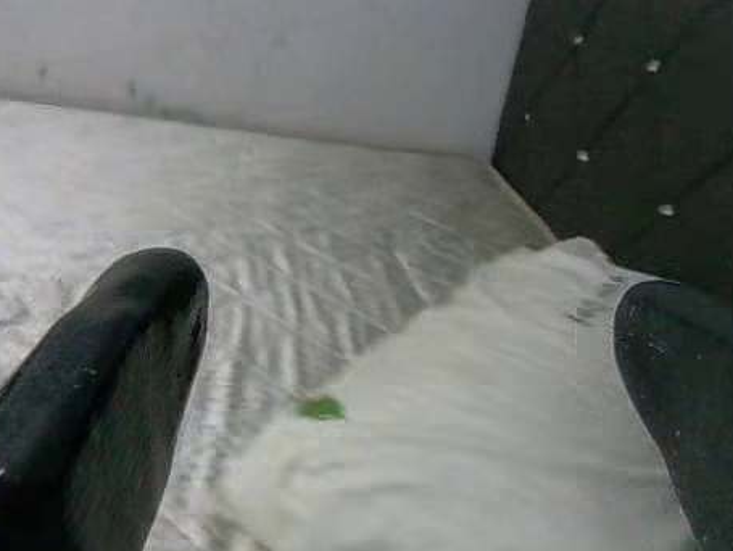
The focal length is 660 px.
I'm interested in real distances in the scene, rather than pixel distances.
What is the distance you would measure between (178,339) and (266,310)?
30.31 inches

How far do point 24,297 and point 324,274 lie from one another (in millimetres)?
390

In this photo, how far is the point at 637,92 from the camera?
39.71 inches

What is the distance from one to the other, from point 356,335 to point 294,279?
0.485 ft

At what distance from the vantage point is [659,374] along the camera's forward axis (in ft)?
0.304

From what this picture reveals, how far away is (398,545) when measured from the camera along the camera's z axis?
43.2cm

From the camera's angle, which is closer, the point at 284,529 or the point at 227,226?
the point at 284,529

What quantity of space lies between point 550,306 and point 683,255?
0.351 meters

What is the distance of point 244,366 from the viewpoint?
747 mm

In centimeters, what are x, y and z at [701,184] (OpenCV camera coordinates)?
(44.6, -12.1, 85.6)

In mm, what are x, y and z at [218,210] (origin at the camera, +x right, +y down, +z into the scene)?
(-248, -110, 1092)

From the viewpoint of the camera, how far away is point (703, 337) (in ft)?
0.269

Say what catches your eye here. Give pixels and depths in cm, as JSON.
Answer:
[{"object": "pillow", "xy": [484, 482], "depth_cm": 44.8}, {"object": "small green scrap", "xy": [323, 410], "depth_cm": 52.6}]

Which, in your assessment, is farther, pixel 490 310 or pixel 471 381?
pixel 490 310

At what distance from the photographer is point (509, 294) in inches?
26.89

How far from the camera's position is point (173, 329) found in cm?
8.9

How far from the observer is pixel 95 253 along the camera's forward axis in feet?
2.947
